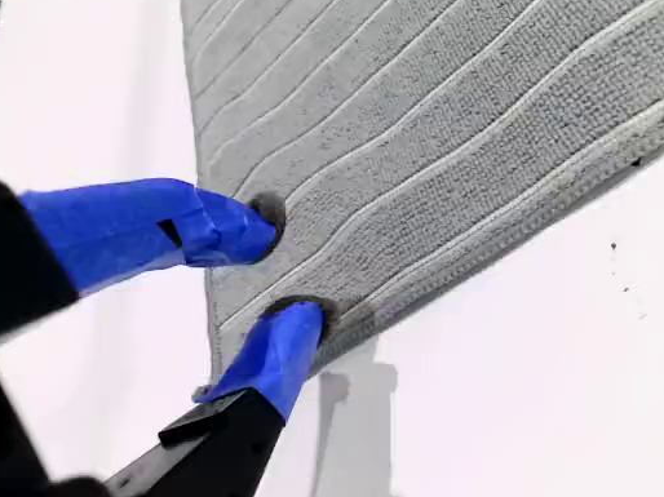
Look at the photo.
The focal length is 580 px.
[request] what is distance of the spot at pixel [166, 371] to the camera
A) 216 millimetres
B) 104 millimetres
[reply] A
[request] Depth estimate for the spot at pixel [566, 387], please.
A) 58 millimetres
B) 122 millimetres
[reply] B
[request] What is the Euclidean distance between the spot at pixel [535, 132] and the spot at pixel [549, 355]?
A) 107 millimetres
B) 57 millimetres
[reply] B
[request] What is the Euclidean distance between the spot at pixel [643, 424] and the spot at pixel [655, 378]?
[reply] 9 millimetres
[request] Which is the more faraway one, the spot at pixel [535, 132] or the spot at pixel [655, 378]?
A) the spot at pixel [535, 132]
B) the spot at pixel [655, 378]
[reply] A
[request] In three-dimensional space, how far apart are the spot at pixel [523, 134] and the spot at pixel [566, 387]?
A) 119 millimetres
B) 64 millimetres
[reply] B
